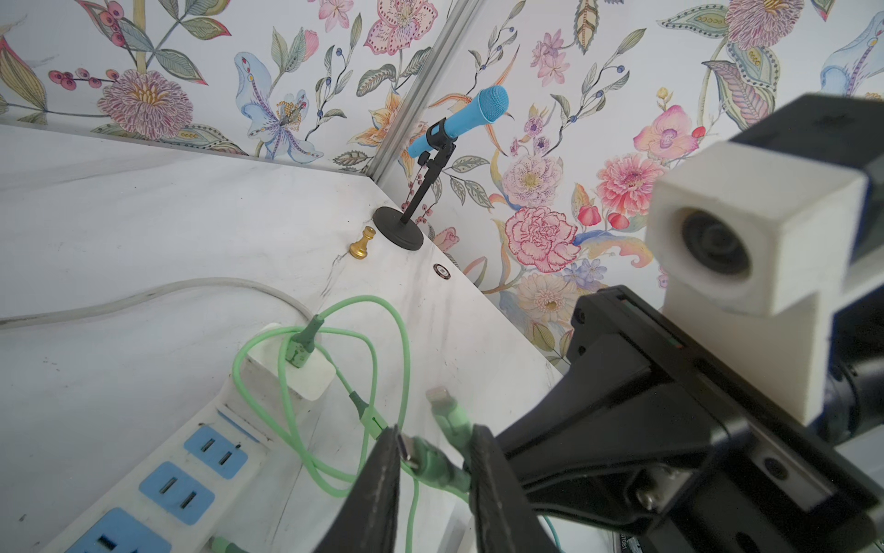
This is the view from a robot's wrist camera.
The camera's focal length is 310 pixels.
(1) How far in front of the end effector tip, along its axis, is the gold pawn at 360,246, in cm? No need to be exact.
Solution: Roughly 37 centimeters ahead of the tips.
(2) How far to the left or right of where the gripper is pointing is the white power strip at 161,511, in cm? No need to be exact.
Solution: Best guess: 14 centimeters to the left.
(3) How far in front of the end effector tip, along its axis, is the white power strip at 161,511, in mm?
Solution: I'd say 25 millimeters.
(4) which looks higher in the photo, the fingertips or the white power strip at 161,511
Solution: The fingertips are higher in the photo.
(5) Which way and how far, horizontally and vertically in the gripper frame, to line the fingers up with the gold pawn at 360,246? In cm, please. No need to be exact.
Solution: Shift 12 centimeters to the left and 10 centimeters down.
